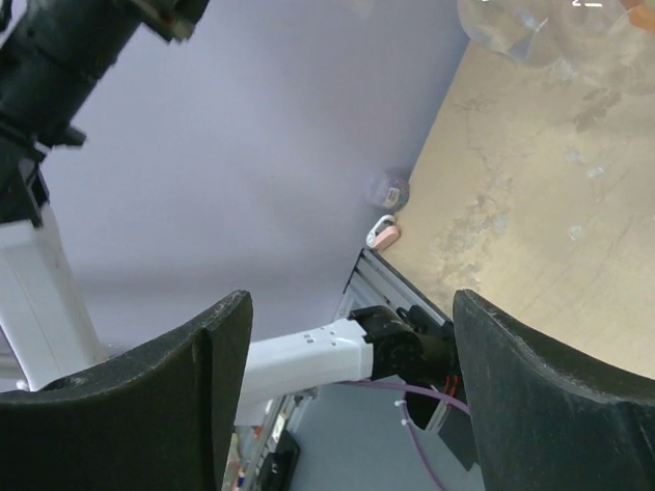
Measured from the camera, the farther of the spot at pixel (354,437) and the spot at pixel (111,415) is the spot at pixel (354,437).
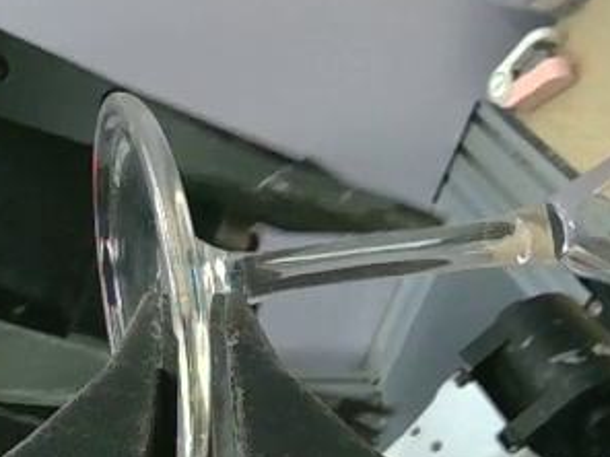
Measured from the camera, the farther of the spot at pixel (62,227) and the spot at pixel (273,377) is the spot at pixel (62,227).
